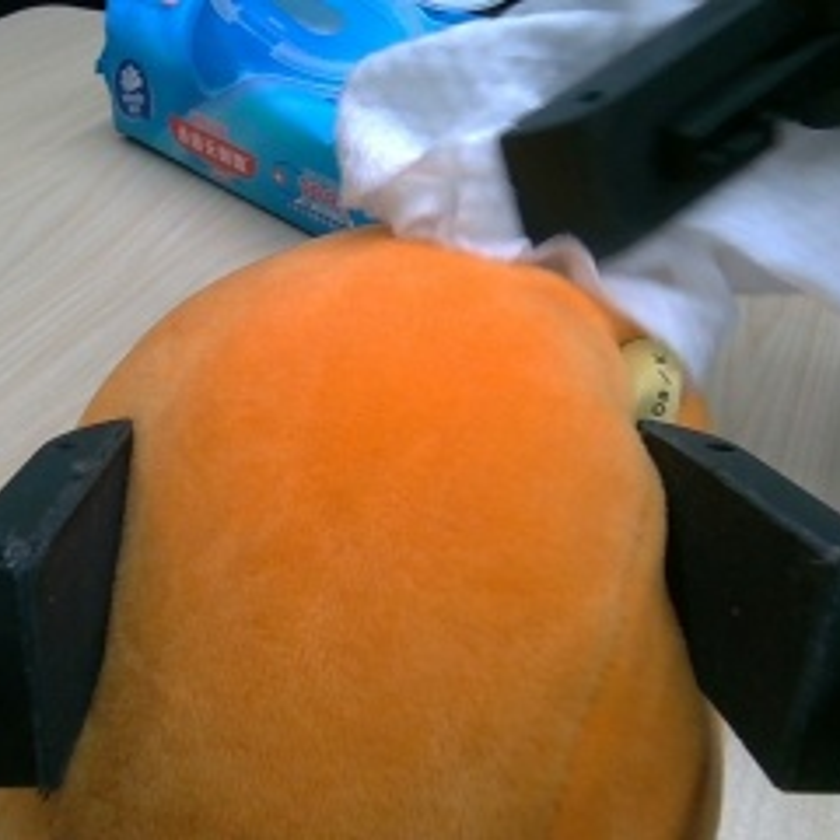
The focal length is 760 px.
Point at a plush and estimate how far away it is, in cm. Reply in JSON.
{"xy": [400, 666], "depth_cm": 6.9}
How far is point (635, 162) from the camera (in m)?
0.096
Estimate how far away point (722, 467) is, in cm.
7.9
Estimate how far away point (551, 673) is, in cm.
6.9
